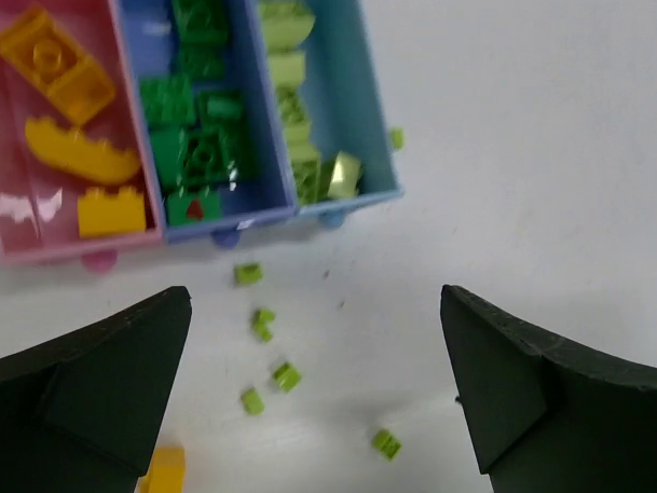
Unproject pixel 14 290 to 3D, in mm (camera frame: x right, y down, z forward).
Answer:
(-194, 27, 258)

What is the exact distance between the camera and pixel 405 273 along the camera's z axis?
1.169 feet

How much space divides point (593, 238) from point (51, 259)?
0.48 metres

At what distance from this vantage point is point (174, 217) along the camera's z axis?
10.30 inches

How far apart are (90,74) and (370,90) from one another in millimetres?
170

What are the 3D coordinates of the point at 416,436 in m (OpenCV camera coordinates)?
(0.074, 0.159, 0.351)

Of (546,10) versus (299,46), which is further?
(546,10)

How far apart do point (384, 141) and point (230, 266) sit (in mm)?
139

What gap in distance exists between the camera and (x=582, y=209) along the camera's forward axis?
0.43 meters

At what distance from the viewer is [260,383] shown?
30.8 cm

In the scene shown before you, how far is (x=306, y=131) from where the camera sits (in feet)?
0.98

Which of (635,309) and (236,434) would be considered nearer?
(236,434)

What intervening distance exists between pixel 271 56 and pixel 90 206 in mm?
155

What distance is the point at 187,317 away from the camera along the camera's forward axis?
15.0 centimetres

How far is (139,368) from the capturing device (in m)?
0.11

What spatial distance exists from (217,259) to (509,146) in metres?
0.29

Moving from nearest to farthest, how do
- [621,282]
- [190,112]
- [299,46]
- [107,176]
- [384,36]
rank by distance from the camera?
[107,176] → [190,112] → [299,46] → [384,36] → [621,282]

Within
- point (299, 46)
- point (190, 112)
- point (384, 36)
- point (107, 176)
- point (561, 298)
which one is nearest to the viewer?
point (107, 176)

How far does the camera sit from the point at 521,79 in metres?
0.42

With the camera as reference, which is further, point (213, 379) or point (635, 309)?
point (635, 309)

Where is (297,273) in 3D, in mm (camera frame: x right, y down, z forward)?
(-24, 21, 323)

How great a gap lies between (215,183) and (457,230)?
216 millimetres

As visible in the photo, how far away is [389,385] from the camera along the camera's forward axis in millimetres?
345
